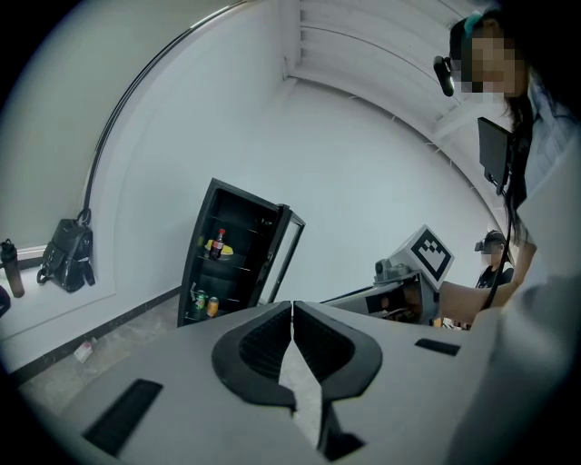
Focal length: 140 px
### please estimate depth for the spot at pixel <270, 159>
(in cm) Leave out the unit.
124.2

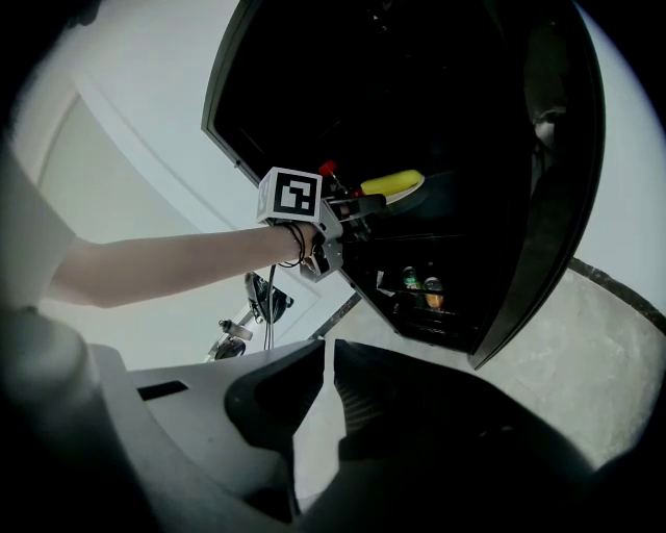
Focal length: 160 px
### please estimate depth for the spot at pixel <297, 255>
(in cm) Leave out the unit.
21.0

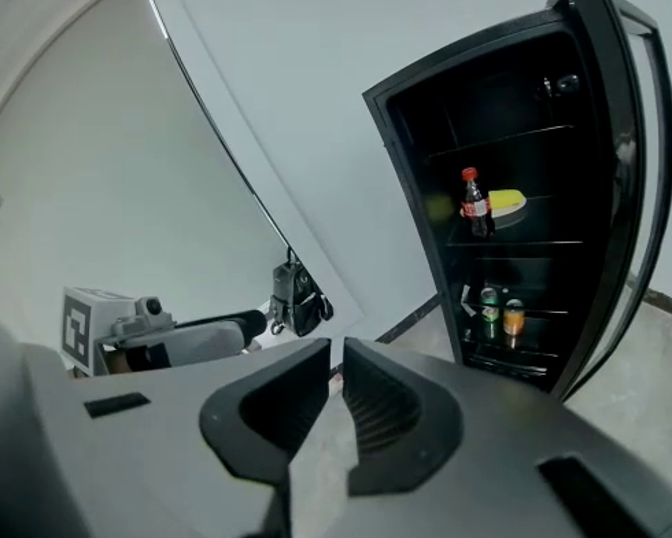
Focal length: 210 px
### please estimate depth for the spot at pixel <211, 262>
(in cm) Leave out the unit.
95.8

